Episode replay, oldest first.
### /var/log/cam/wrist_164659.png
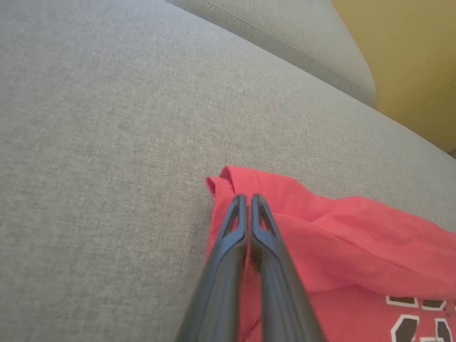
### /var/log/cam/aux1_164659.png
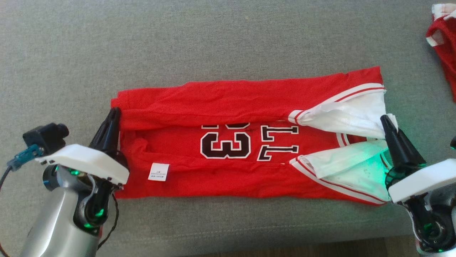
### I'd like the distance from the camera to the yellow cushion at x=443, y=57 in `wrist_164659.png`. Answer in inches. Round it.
about 19 inches

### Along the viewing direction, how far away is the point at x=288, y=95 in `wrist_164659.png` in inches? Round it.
about 10 inches

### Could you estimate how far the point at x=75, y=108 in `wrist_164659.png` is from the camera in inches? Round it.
about 5 inches

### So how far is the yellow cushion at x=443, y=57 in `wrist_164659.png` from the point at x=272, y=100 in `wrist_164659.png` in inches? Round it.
about 22 inches

